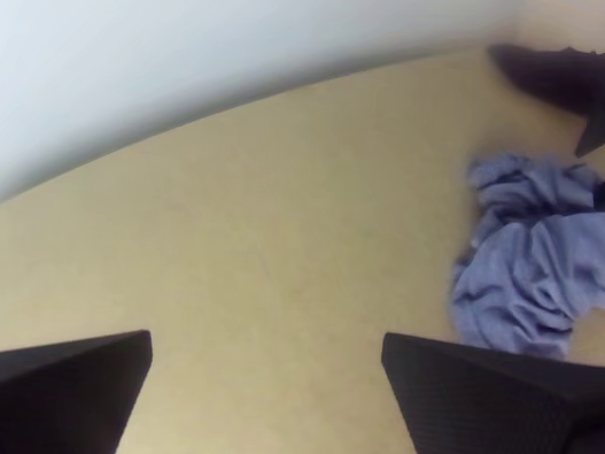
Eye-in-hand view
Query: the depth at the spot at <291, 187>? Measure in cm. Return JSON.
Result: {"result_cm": 46.0}
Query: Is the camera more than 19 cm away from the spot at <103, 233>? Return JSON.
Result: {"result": true}
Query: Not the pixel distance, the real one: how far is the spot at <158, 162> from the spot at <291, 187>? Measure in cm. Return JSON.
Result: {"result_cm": 18.1}
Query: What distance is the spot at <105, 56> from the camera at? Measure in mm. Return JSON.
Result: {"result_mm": 567}
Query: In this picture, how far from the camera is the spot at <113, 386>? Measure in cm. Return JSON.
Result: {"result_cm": 7.9}
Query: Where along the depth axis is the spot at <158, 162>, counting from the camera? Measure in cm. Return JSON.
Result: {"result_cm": 49.0}
